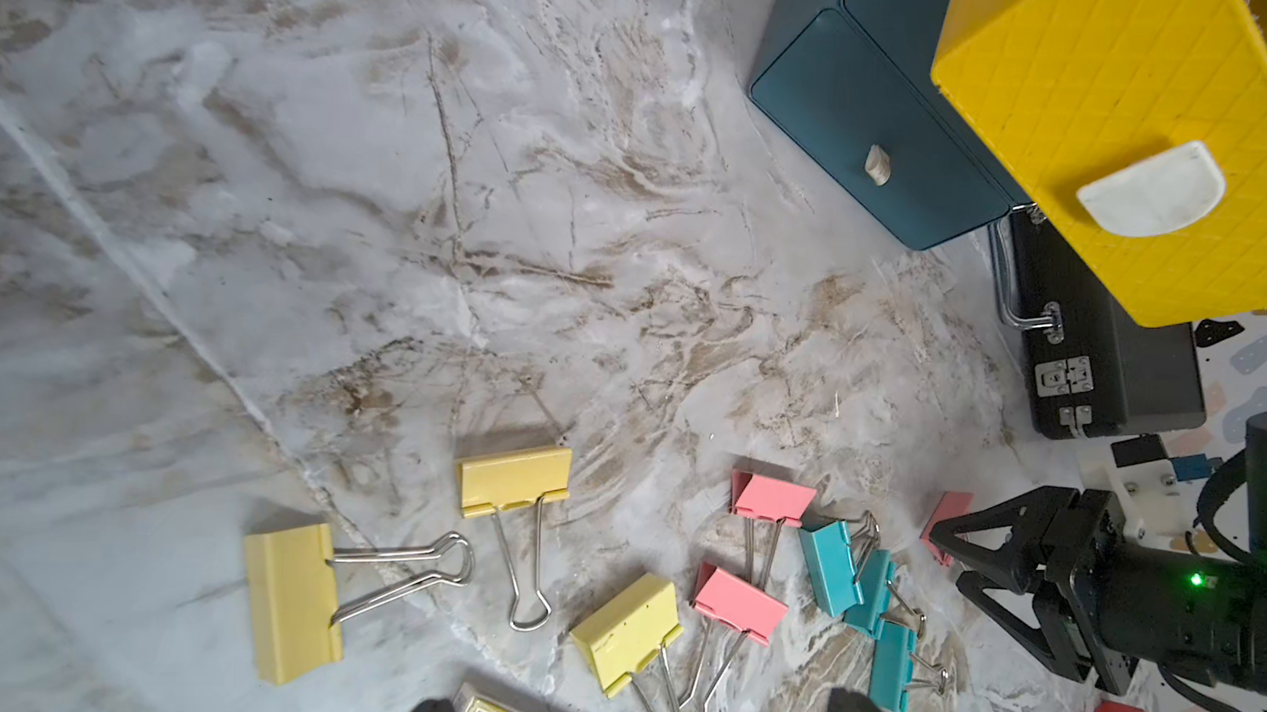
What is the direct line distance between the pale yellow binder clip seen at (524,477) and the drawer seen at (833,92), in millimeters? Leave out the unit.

293

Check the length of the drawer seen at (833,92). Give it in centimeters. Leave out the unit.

18.0

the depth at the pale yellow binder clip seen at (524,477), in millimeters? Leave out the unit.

242

